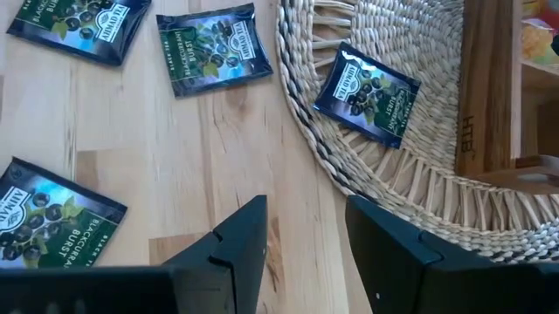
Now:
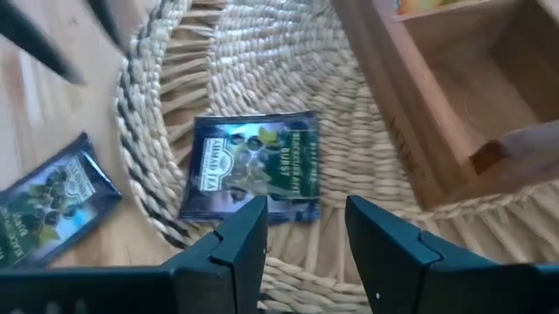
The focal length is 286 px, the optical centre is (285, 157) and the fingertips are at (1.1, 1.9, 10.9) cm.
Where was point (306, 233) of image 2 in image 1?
[381, 155]
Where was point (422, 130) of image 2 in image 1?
[491, 131]
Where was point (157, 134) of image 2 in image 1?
[306, 37]
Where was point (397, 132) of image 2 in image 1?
[469, 125]
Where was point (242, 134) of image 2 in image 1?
[370, 72]
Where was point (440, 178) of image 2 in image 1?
[488, 162]
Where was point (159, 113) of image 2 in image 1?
[311, 21]
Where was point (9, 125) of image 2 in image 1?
out of view
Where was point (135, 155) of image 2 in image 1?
[288, 44]
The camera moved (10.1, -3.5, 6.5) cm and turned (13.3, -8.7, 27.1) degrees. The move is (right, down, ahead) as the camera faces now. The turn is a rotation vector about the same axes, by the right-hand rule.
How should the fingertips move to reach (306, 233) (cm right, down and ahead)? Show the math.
In image 1: (381, 155)
Lens distortion: small
Corrected for the turn = (381, 155) rotated by (-13.3, 8.7, -27.1) degrees = (435, 164)
Disparity in x = 435 - 306 = 129 px
Pixels from centre = 435 - 285 = 150 px
Depth = (focal length × move right - pixels from centre × move ahead) / disparity = (286 × 10.1 - 150 × 6.5) / 129 = (2888.6 - 975) / 129 = 1913.6 / 129 = 14.8 cm
Right of the camera = (x - centre x) × depth / focal length = (306 - 285) × 14.8 / 286 = 1.1 cm
Down from the camera = (y - centre y) × depth / focal length = (233 - 157) × 14.8 / 286 = 3.9 cm
From the fingertips = (right, down, depth) - fingertips = (1.1, 3.9, 14.8) - (1.1, 1.9, 10.9) = (0.0, 2.0, 3.9) cm
Between the fingers? no
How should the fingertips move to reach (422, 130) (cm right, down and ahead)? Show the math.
In image 1: (491, 131)
Lens distortion: small
Corrected for the turn = (491, 131) rotated by (-13.3, 8.7, -27.1) degrees = (531, 86)
Disparity in x = 531 - 422 = 109 px
Pixels from centre = 531 - 285 = 246 px
Depth = (focal length × move right - pixels from centre × move ahead) / disparity = (286 × 10.1 - 246 × 6.5) / 109 = (2888.6 - 1599) / 109 = 1289.6 / 109 = 11.8 cm
Right of the camera = (x - centre x) × depth / focal length = (422 - 285) × 11.8 / 286 = 5.7 cm
Down from the camera = (y - centre y) × depth / focal length = (130 - 157) × 11.8 / 286 = -1.1 cm
From the fingertips = (right, down, depth) - fingertips = (5.7, -1.1, 11.8) - (1.1, 1.9, 10.9) = (4.6, -3.0, 0.9) cm
Between the fingers? no
